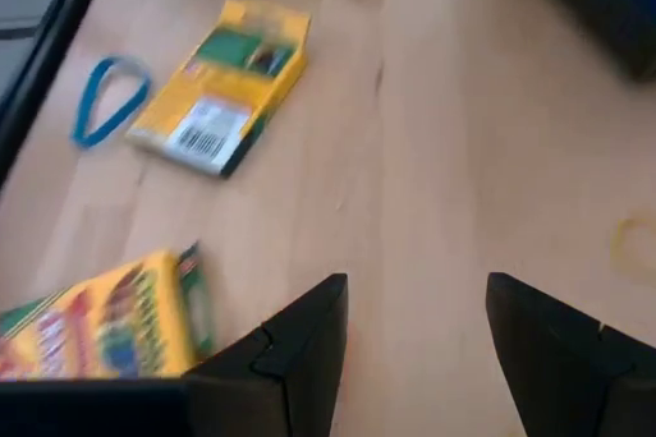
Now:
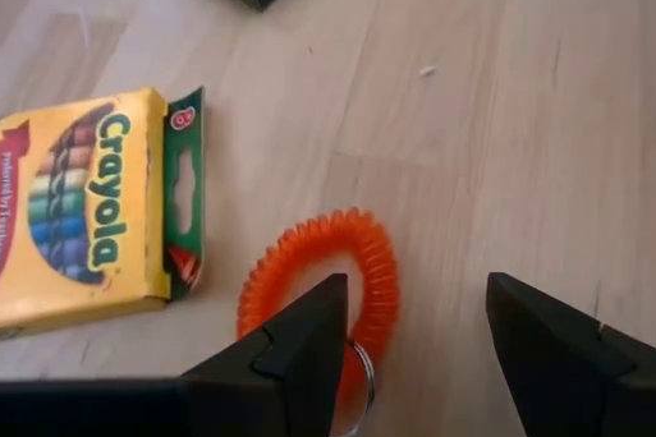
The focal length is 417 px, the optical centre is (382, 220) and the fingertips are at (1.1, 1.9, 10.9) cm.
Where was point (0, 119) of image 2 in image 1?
[67, 291]
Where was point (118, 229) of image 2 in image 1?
[162, 347]
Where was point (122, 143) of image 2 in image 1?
[153, 289]
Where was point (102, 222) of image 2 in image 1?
[151, 345]
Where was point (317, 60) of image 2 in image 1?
[268, 210]
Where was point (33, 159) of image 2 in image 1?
[95, 313]
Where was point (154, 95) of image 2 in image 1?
[167, 253]
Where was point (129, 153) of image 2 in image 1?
[159, 295]
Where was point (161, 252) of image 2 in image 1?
[193, 357]
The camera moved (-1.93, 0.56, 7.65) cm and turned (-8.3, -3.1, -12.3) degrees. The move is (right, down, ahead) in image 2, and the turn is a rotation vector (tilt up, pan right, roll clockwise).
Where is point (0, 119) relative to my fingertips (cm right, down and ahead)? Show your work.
Same point in image 1: (67, 291)
Lens distortion: small
With the camera's turn undone = (67, 291) rotated by (8.3, 3.1, 12.3) degrees = (101, 166)
Parallax in x = 101 - 0 = 101 px
Pixels from centre = 101 - 382 = -281 px
Depth = (focal length * move right - pixels from centre * move ahead) / parallax = (417 * (-1.93) - (-281) * 7.65) / 101 = (-804.81 - (-2149.65)) / 101 = 1344.84 / 101 = 13.3 cm
Right of the camera = (x - centre x) * depth / focal length = (0 - 382) * 13.3 / 417 = -12.2 cm
Down from the camera = (y - centre y) * depth / focal length = (119 - 220) * 13.3 / 417 = -3.2 cm
Offset = (right, down, depth) - fingertips = (-12.2, -3.2, 13.3) - (1.1, 1.9, 10.9) = (-13.3, -5.1, 2.4) cm
Between the fingers? no
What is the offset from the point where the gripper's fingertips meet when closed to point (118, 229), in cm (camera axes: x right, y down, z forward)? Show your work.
Same point in image 1: (162, 347)
Lens distortion: small
With the camera's turn undone = (162, 347) rotated by (8.3, 3.1, 12.3) degrees = (180, 237)
Parallax in x = 180 - 118 = 62 px
Pixels from centre = 180 - 382 = -202 px
Depth = (focal length * move right - pixels from centre * move ahead) / parallax = (417 * (-1.93) - (-202) * 7.65) / 62 = (-804.81 - (-1545.3)) / 62 = 740.49 / 62 = 11.9 cm
Right of the camera = (x - centre x) * depth / focal length = (118 - 382) * 11.9 / 417 = -7.5 cm
Down from the camera = (y - centre y) * depth / focal length = (229 - 220) * 11.9 / 417 = 0.3 cm
Offset = (right, down, depth) - fingertips = (-7.5, 0.3, 11.9) - (1.1, 1.9, 10.9) = (-8.6, -1.6, 1.0) cm
Between the fingers? no
